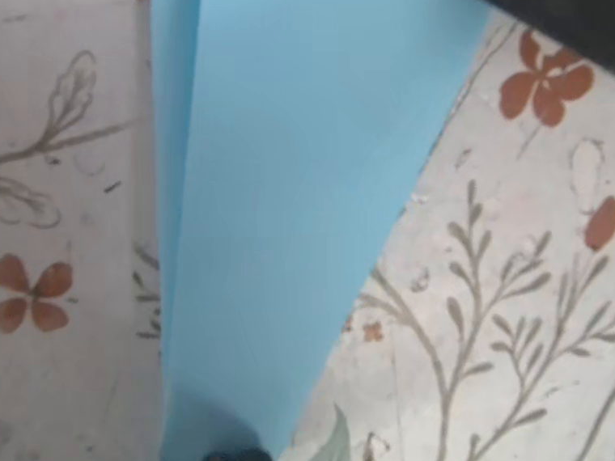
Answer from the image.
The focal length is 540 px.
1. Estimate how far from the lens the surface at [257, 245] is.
9.0 centimetres
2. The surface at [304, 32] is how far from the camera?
8.2 centimetres
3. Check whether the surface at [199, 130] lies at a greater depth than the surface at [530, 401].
no
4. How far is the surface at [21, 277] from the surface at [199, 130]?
3.7 centimetres
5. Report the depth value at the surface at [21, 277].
8.4 centimetres
